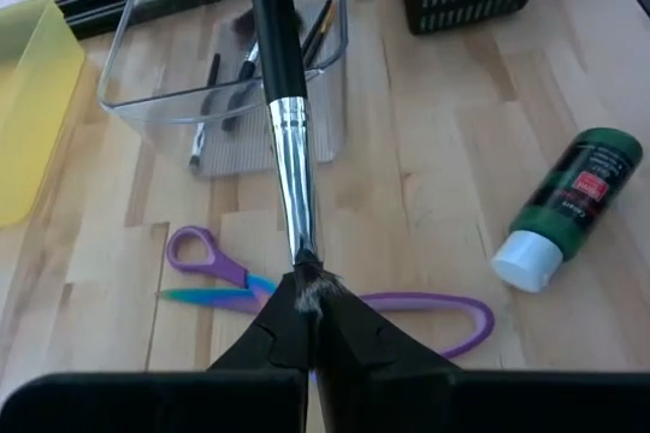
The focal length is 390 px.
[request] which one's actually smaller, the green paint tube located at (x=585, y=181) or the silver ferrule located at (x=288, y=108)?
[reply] the silver ferrule
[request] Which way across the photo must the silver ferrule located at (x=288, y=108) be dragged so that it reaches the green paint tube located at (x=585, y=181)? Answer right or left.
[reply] right
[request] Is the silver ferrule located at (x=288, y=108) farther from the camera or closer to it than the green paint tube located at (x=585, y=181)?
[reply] closer
